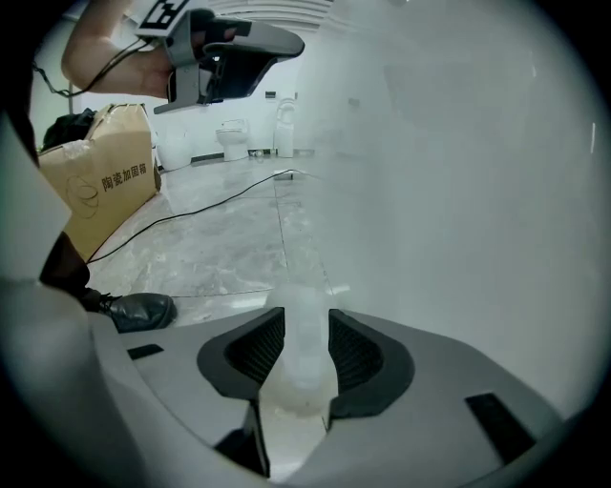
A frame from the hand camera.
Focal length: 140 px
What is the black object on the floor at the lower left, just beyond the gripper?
It is a black shoe on a person's foot.

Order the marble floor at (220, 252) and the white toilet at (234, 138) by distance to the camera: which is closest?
The marble floor.

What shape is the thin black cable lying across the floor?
Long and gently curved

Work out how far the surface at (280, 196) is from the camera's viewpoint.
64.1 cm.

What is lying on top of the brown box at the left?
Something dark and black

